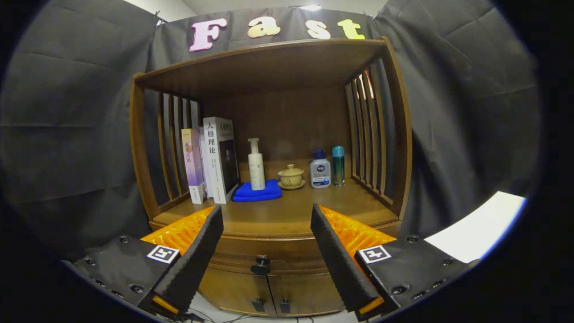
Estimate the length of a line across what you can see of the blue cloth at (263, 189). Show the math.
Real size: about 12.9 cm
Edges: (234, 193), (280, 188)
Size in pixels = sqrt((280 - 234)^2 + (193 - 188)^2) = 46 px
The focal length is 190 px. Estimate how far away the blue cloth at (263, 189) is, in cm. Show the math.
Distance from the camera = focal length * real size / size in pixels = 190 * 12.9 / 46 = 53.3 cm
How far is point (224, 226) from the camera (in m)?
0.335
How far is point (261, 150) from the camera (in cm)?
65.0
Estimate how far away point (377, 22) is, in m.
1.188
